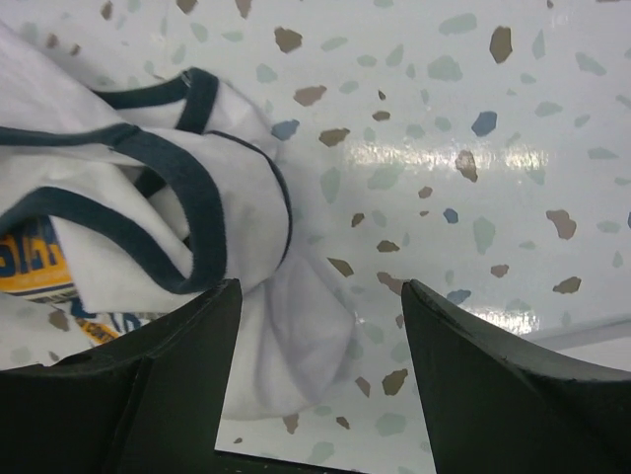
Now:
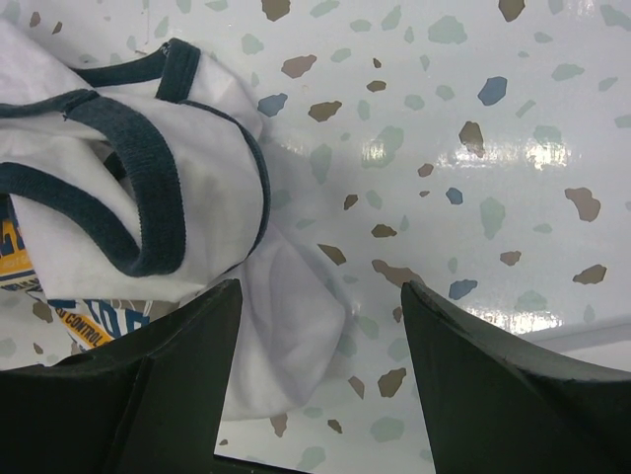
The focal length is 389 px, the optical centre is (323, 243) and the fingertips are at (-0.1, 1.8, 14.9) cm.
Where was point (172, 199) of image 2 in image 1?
[217, 228]
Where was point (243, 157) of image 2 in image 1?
[271, 186]
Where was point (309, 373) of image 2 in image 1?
[322, 375]
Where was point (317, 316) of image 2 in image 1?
[328, 323]
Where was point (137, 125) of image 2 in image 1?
[185, 162]
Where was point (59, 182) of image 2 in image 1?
[97, 205]
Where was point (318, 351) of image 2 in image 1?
[330, 355]
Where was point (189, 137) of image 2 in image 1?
[227, 171]
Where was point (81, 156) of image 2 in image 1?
[116, 181]
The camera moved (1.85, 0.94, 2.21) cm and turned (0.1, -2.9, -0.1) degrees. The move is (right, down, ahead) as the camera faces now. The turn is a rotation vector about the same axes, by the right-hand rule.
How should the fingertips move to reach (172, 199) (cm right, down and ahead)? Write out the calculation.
In image 1: (217, 228)
Lens distortion: small
Without the rotation = (217, 228) rotated by (-0.1, 2.9, 0.1) degrees = (238, 229)
Parallax in x = 238 - 172 = 66 px
Pixels from centre = 238 - 323 = -85 px
Depth = (focal length * move right - pixels from centre * move ahead) / parallax = (389 * 1.85 - (-85) * 2.21) / 66 = (719.65 - (-187.85)) / 66 = 907.5 / 66 = 13.8 cm
Right of the camera = (x - centre x) * depth / focal length = (172 - 323) * 13.8 / 389 = -5.4 cm
Down from the camera = (y - centre y) * depth / focal length = (199 - 243) * 13.8 / 389 = -1.6 cm
Offset = (right, down, depth) - fingertips = (-5.4, -1.6, 13.8) - (-0.1, 1.8, 14.9) = (-5.3, -3.4, -1.1) cm
Between the fingers? no
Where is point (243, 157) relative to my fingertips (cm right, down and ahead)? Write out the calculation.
In image 1: (271, 186)
Lens distortion: small
Without the rotation = (271, 186) rotated by (-0.1, 2.9, 0.1) degrees = (291, 187)
Parallax in x = 291 - 243 = 48 px
Pixels from centre = 291 - 323 = -32 px
Depth = (focal length * move right - pixels from centre * move ahead) / parallax = (389 * 1.85 - (-32) * 2.21) / 48 = (719.65 - (-70.72)) / 48 = 790.37 / 48 = 16.5 cm
Right of the camera = (x - centre x) * depth / focal length = (243 - 323) * 16.5 / 389 = -3.4 cm
Down from the camera = (y - centre y) * depth / focal length = (157 - 243) * 16.5 / 389 = -3.6 cm
Offset = (right, down, depth) - fingertips = (-3.4, -3.6, 16.5) - (-0.1, 1.8, 14.9) = (-3.3, -5.4, 1.6) cm
Between the fingers? no
